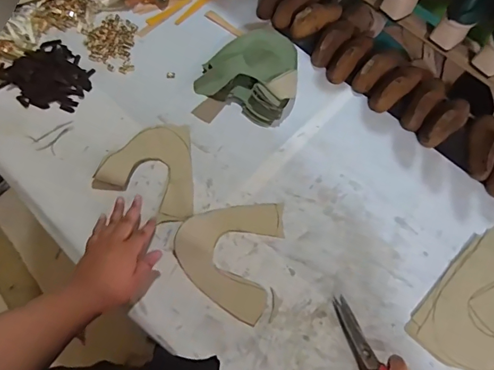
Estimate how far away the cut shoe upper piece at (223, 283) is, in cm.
67.1
